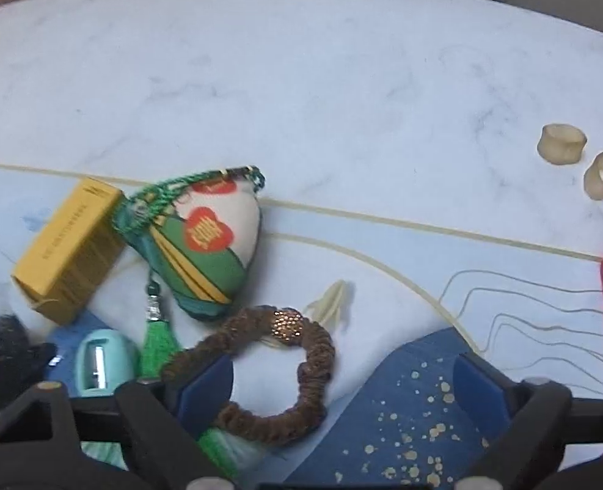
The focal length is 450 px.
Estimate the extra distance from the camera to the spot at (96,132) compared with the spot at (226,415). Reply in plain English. The gap is 135 mm.
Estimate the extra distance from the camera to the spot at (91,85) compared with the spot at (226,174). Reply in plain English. The gap is 131 mm.
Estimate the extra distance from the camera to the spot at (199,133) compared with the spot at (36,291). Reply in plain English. The gap is 98 mm.
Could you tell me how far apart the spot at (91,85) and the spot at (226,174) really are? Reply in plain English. Estimated: 222 mm.
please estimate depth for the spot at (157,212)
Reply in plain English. The depth is 205 mm.
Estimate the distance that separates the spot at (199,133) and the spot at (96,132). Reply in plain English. It's about 87 mm.
